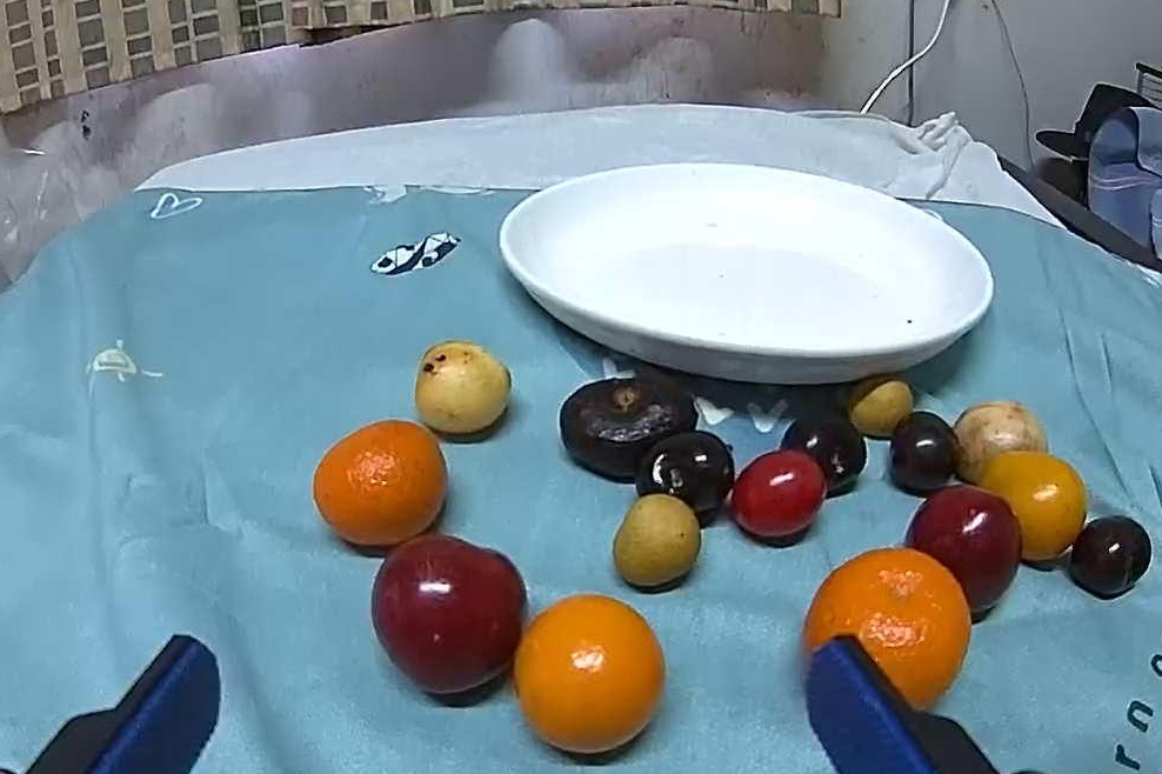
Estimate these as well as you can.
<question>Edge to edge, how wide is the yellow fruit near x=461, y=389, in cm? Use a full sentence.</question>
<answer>The real width of the yellow fruit near x=461, y=389 is roughly 3.6 cm.</answer>
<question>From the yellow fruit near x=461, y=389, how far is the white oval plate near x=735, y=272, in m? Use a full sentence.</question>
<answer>Measured in 3D, the distance from the yellow fruit near x=461, y=389 to the white oval plate near x=735, y=272 is 0.189 m.</answer>
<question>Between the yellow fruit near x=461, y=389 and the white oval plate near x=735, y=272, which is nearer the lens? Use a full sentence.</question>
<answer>Measured from the camera, the closer of the white oval plate near x=735, y=272 and the yellow fruit near x=461, y=389 is the yellow fruit.</answer>
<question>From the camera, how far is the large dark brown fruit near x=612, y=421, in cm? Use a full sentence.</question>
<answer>The depth of the large dark brown fruit near x=612, y=421 is 24.8 cm.</answer>
